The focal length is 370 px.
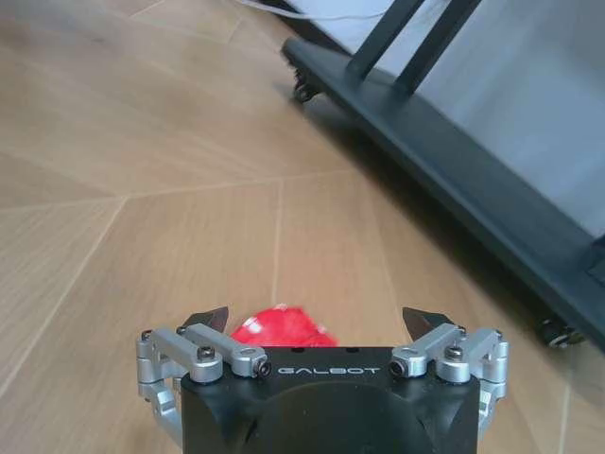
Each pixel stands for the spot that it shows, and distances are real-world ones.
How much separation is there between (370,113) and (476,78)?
1.519 feet

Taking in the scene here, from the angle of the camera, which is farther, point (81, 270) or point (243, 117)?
point (243, 117)

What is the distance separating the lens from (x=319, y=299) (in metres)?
0.337

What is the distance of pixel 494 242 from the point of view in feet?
1.543

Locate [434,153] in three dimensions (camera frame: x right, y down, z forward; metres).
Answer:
(0.215, -0.120, 0.576)

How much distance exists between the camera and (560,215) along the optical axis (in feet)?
2.394

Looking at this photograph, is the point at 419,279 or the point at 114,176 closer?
the point at 114,176

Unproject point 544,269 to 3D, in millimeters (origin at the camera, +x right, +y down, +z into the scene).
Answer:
(305, 48, 452)

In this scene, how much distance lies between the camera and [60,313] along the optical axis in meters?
0.216

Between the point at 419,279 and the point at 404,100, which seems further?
the point at 404,100

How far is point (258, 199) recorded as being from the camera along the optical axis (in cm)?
40.3

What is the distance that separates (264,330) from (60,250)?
0.145 m

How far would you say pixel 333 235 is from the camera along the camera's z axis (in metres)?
0.423

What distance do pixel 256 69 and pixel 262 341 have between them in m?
0.608

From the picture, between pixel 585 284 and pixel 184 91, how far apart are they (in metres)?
0.599

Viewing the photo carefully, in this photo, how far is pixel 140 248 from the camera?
27.7 centimetres

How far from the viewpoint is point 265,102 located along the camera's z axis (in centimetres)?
61.2

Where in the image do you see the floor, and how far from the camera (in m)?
(171, 189), 0.342 m
